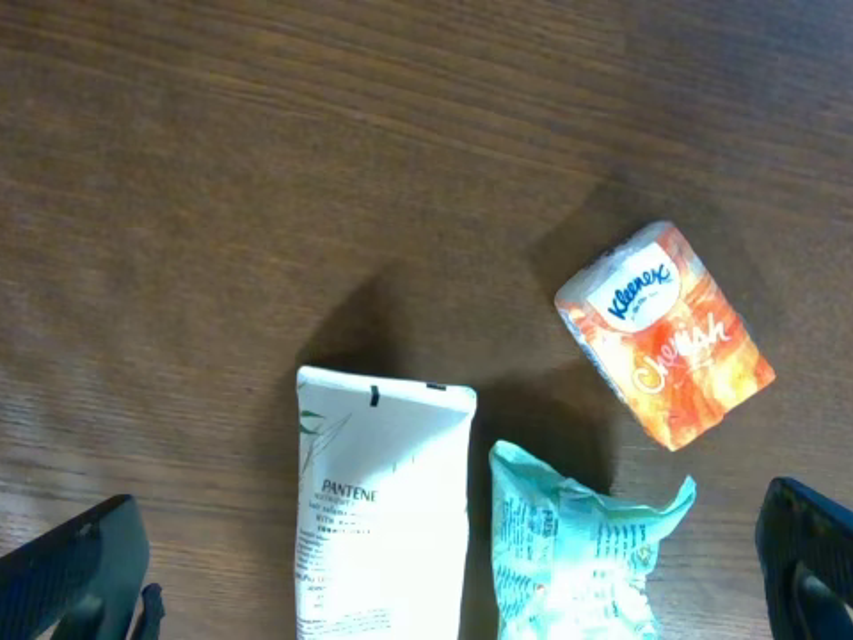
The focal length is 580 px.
The physical width of the orange-red pack comes out to 0.05 meters.
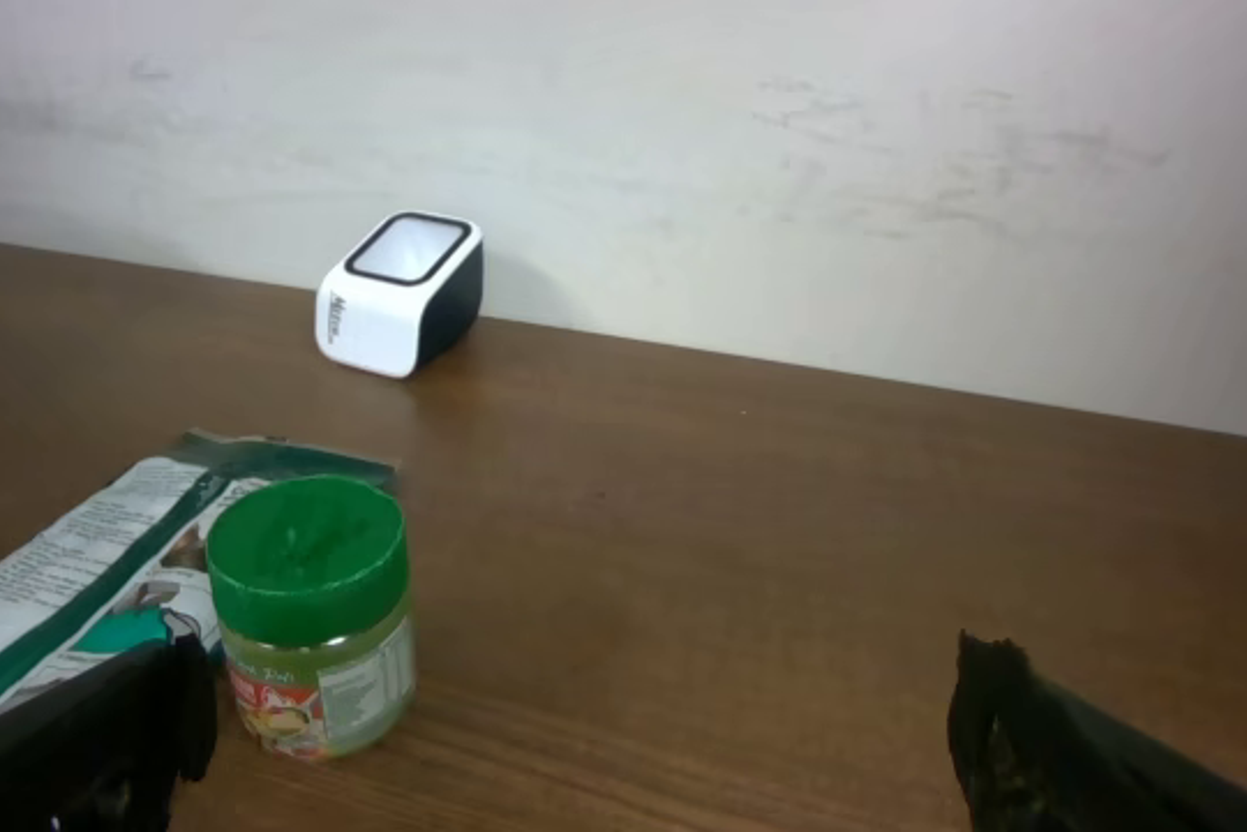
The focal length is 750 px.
The physical width of the green-lidded jar comes out to 0.06 meters.
